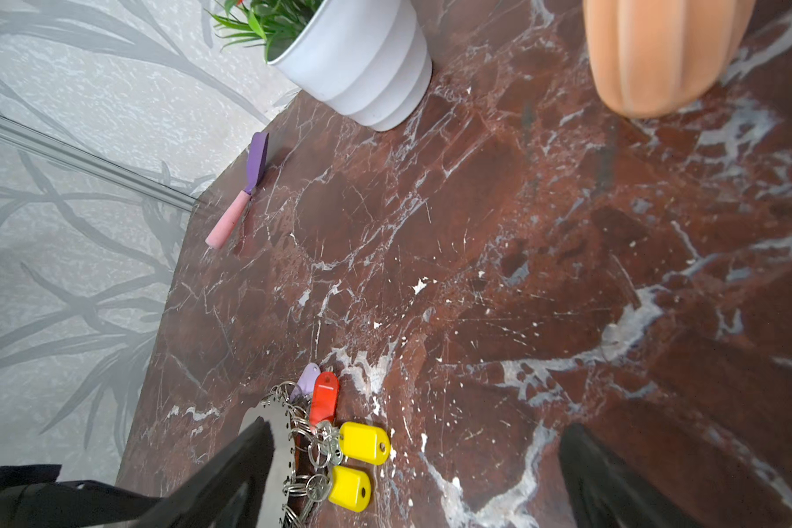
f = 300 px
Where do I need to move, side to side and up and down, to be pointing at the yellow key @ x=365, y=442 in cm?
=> 3.1 centimetres left, 11.6 centimetres down
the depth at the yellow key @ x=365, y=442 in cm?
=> ~21.6 centimetres
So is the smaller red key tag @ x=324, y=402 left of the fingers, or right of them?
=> left
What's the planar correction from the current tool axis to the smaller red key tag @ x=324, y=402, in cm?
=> 7.1 centimetres left, 12.1 centimetres down
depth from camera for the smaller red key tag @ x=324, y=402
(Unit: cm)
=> ~25.1 centimetres
